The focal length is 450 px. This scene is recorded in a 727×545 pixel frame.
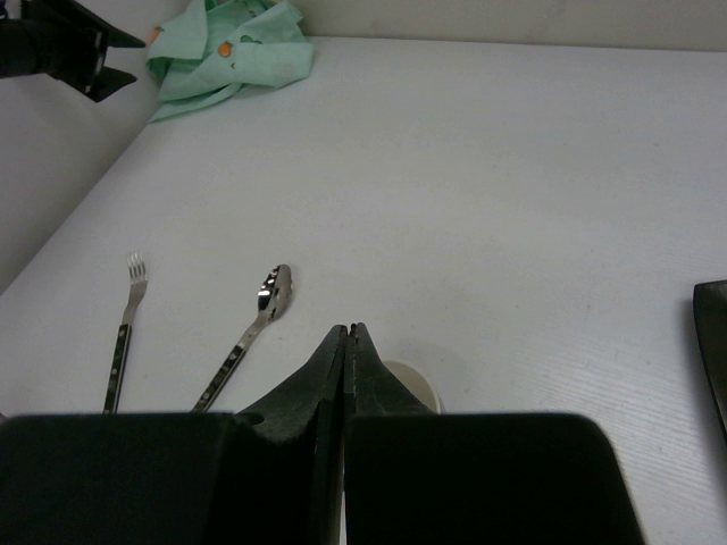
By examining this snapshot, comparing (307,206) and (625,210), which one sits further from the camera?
(307,206)

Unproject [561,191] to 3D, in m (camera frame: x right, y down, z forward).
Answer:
(0.198, -0.085, 0.451)

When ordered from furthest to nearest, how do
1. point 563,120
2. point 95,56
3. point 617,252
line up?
point 95,56 > point 563,120 > point 617,252

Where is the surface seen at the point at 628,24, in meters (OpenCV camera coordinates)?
(0.301, -0.288, 0.508)

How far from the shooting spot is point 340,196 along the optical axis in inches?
21.20

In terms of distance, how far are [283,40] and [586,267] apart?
1.849ft

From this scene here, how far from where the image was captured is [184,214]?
0.611 m

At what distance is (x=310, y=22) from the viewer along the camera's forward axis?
2.377 feet

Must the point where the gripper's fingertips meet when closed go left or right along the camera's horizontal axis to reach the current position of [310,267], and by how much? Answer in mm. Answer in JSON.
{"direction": "left", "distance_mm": 56}

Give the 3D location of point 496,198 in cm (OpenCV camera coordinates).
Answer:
(13.8, -8.2, 47.1)

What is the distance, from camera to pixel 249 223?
56.4cm

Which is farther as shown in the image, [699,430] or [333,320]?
[333,320]

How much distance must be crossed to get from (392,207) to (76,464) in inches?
19.12

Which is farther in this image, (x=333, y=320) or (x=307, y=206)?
(x=307, y=206)

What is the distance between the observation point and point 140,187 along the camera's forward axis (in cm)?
67.2

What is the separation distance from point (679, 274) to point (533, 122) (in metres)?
0.230

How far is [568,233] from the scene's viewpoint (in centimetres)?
42.7

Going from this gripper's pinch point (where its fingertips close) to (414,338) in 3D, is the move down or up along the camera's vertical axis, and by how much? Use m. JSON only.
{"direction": "down", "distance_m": 0.040}

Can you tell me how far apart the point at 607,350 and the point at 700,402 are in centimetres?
7.1

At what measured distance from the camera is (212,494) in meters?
0.031

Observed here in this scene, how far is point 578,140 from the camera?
1.565 feet

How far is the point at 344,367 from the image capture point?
105 mm

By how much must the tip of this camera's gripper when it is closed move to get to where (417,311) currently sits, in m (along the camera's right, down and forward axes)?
(0.055, 0.015, 0.285)

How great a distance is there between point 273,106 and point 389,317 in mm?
412

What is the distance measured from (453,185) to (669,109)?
0.235 m

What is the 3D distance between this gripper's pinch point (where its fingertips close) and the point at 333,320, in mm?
312

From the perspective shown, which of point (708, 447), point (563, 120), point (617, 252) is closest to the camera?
point (708, 447)
